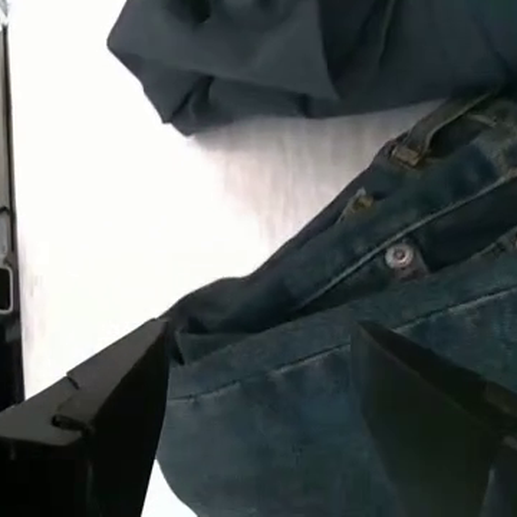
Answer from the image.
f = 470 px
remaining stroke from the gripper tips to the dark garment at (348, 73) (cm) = 12.7
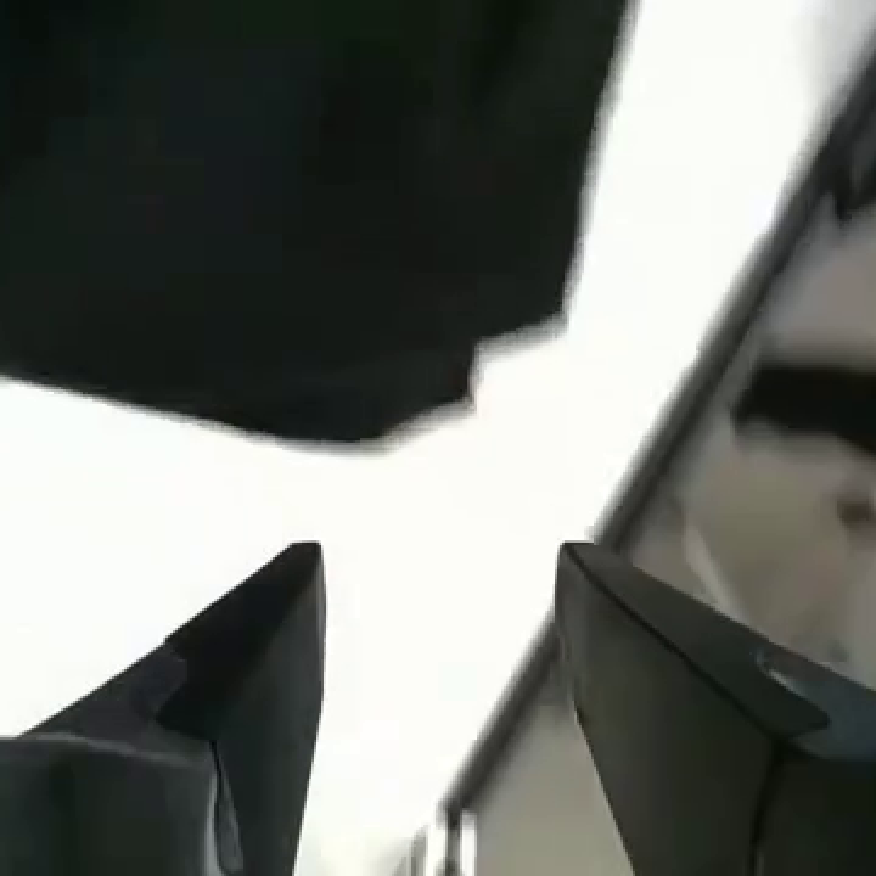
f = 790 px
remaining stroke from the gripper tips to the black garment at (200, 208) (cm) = 6.6
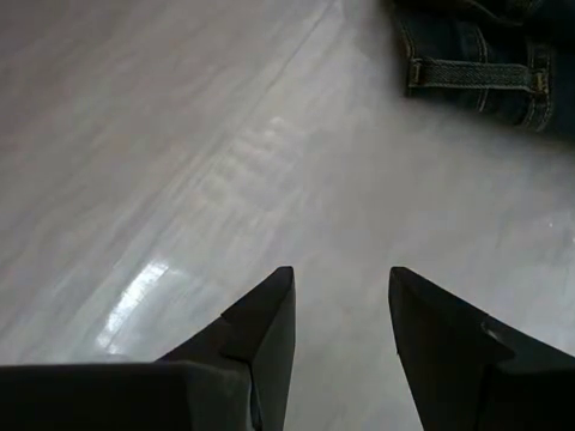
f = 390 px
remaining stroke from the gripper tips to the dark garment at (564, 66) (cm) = 11.6
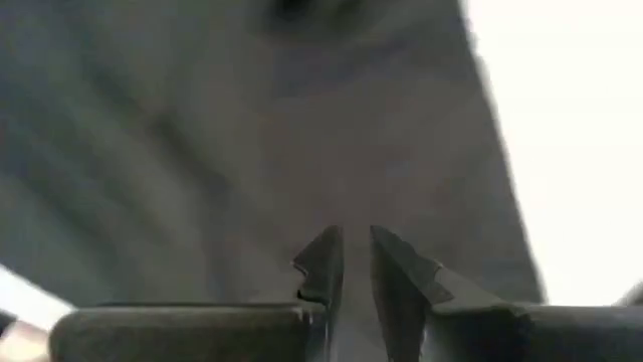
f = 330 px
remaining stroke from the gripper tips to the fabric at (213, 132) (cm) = 6.7
